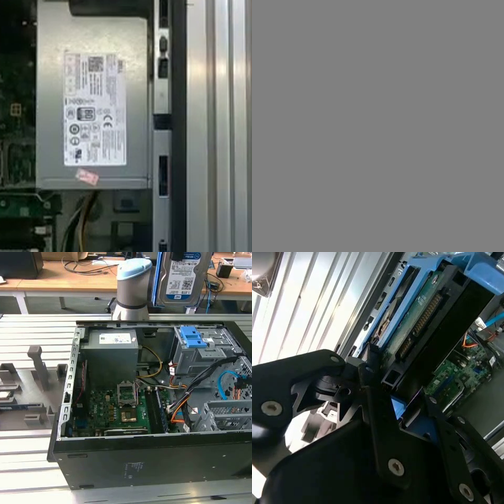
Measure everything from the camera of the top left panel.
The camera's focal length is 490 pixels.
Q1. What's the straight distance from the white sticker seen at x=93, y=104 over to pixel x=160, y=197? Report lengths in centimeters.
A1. about 7.8 centimeters

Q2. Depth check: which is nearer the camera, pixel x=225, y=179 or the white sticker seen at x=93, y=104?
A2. the white sticker seen at x=93, y=104

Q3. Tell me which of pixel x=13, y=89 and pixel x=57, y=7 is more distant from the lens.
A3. pixel x=13, y=89

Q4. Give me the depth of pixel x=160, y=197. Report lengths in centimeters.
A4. about 32.4 centimeters

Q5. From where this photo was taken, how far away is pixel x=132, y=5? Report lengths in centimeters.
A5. about 34.1 centimeters

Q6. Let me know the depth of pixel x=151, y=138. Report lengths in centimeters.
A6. about 33.3 centimeters

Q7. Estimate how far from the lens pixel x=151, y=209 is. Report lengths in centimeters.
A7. about 32.6 centimeters

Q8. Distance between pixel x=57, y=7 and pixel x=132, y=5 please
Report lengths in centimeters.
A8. about 5.2 centimeters

